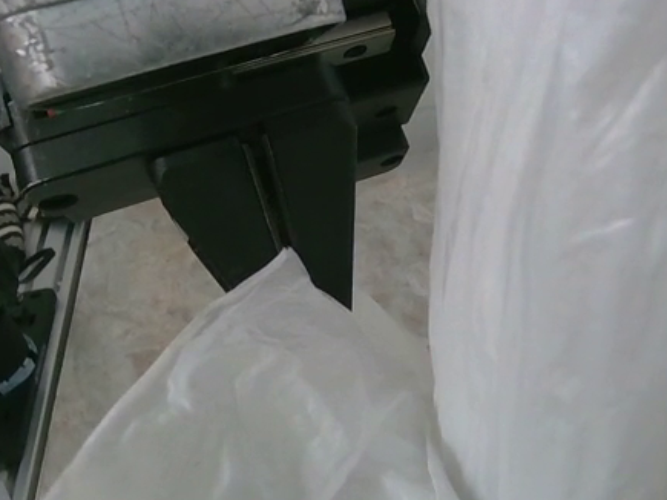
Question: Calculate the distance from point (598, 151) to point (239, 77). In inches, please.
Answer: 3.4 in

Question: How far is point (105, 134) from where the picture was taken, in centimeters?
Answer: 12.4 cm

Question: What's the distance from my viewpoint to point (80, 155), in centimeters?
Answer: 12.2 cm

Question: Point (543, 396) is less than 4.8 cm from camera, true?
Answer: no

